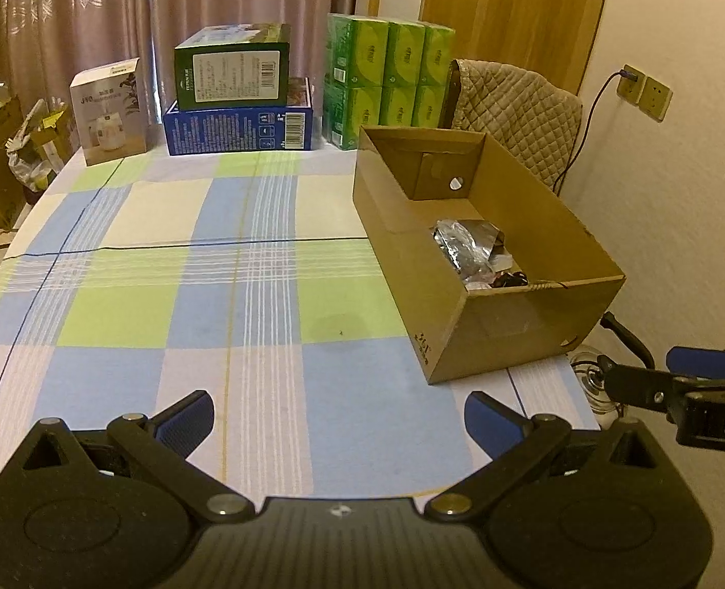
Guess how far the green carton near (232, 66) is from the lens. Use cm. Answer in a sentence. The camera sees the green carton near (232, 66) at a depth of 54.9 cm.
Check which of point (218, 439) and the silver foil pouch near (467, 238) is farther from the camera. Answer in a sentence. Of point (218, 439) and the silver foil pouch near (467, 238), the more distant from the viewpoint is the silver foil pouch near (467, 238).
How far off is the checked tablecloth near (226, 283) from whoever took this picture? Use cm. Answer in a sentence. The camera is separated from the checked tablecloth near (226, 283) by 44.6 cm.
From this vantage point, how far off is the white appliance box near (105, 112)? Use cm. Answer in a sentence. The white appliance box near (105, 112) is at a depth of 54.5 cm.
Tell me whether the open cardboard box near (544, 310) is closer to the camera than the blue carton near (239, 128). Yes.
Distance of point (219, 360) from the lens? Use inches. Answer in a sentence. The estimated depth of point (219, 360) from the camera is 14.6 in.
